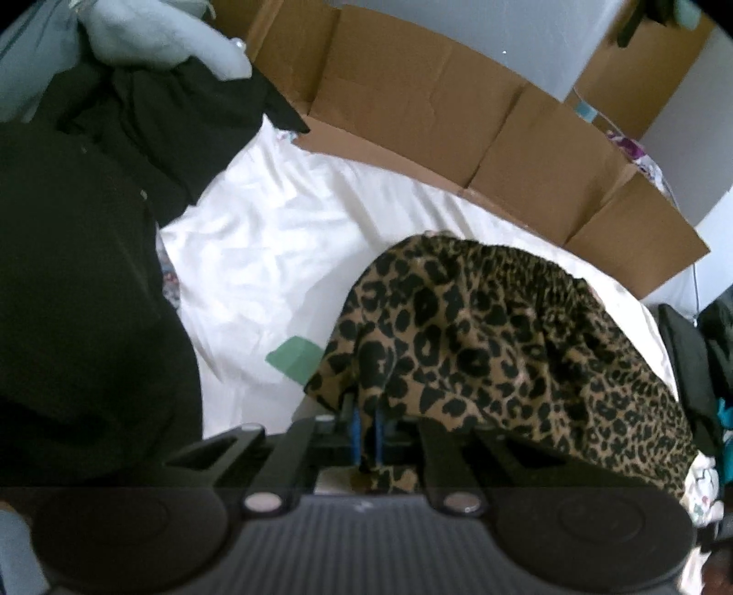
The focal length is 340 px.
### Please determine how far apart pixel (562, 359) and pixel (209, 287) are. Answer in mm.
345 mm

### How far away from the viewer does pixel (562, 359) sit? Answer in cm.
32 cm

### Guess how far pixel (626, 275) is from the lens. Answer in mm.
506 mm

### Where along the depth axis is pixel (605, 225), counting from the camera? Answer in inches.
18 in

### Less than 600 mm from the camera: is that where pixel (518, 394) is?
yes

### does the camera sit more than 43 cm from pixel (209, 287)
no

